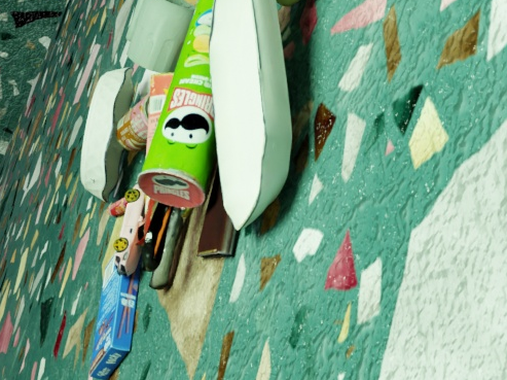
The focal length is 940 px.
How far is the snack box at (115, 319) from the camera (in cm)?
118.3
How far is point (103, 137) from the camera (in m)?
1.41
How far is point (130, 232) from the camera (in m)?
1.16
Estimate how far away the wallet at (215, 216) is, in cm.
93.7
